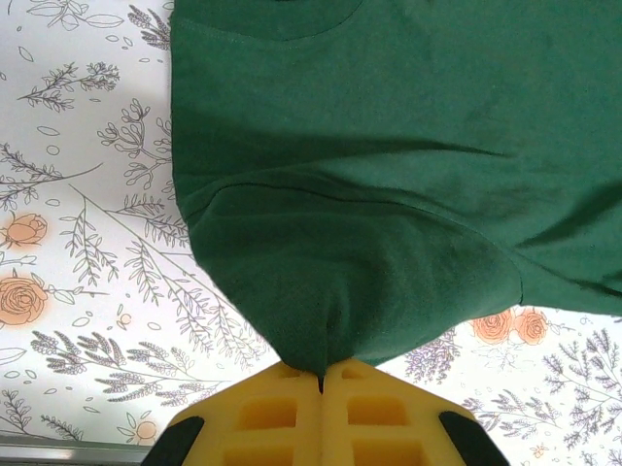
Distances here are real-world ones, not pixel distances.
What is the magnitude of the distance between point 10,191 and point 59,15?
10.8 centimetres

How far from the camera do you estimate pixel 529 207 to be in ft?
0.96

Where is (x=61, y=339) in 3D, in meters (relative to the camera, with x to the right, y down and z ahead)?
(-0.144, 0.060, 0.213)

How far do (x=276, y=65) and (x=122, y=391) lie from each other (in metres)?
0.23

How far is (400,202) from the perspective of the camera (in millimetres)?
254

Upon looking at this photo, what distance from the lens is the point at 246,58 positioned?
9.71 inches

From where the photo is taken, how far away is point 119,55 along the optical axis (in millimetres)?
229

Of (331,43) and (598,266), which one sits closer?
(331,43)

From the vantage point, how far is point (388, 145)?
0.882 feet

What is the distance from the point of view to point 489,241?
0.27 m

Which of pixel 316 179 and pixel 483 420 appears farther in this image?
pixel 483 420

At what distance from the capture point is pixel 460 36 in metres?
0.29

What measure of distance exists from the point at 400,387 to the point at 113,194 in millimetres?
211

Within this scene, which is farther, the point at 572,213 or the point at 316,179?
the point at 572,213

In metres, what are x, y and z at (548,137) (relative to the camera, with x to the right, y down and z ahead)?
(0.195, -0.080, 0.312)

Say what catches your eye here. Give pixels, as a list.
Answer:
- sleeve cloth [340,282]

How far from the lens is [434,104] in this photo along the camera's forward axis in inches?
11.17

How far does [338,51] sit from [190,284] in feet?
0.62
